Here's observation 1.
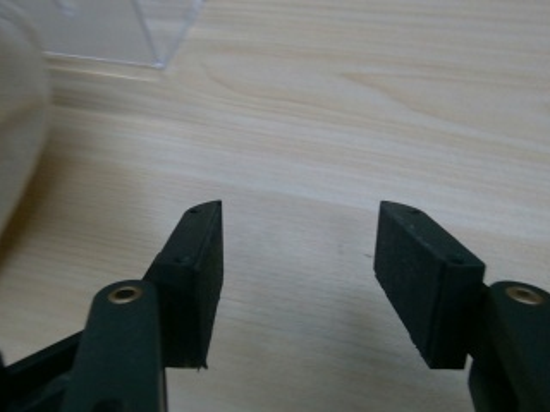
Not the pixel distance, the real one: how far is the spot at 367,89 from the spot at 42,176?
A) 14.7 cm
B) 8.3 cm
A
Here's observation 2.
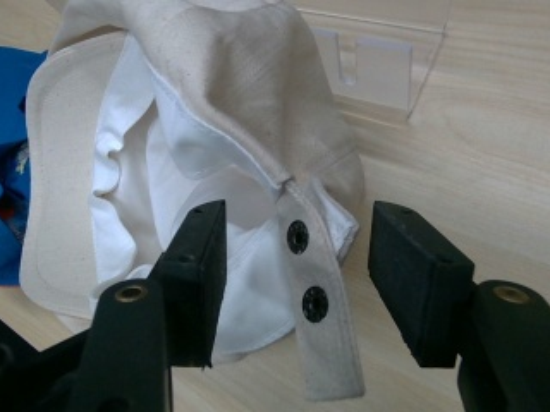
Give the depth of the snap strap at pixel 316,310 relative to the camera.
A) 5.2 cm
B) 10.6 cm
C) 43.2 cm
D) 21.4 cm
B
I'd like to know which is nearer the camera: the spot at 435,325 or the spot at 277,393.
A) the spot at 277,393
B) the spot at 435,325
B
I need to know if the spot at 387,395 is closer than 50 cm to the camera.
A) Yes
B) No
A
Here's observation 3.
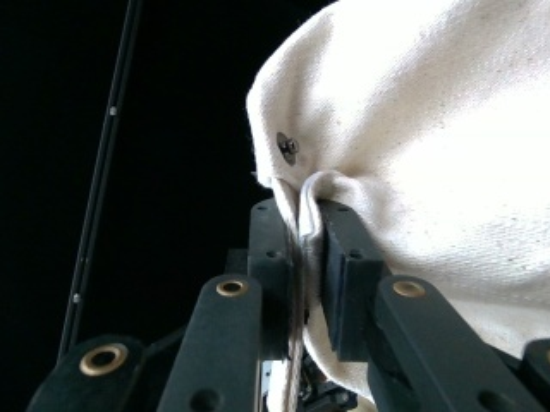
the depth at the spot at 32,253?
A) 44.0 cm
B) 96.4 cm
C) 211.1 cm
B
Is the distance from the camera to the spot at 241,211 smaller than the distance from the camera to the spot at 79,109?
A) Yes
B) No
B
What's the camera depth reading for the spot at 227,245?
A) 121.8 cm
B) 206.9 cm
A
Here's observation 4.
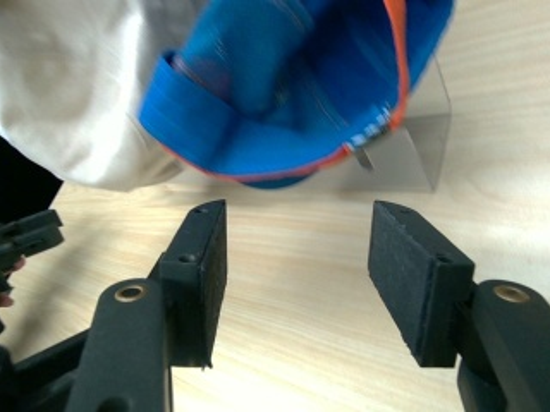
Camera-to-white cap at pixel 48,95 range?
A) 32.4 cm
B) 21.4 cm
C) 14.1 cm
B
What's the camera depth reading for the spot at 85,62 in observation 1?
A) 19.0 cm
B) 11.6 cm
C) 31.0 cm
A
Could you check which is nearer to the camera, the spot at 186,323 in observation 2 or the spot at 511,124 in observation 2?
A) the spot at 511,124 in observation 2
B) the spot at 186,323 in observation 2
B
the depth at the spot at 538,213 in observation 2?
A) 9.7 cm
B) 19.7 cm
B
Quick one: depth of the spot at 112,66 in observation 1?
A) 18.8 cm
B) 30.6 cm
A
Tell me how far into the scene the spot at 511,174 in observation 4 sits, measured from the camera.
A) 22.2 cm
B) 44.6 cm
A
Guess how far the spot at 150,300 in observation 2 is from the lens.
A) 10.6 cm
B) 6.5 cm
B
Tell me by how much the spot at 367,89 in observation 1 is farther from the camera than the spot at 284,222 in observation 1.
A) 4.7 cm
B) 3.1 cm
B
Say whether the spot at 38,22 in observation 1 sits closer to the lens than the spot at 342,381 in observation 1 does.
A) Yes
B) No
B
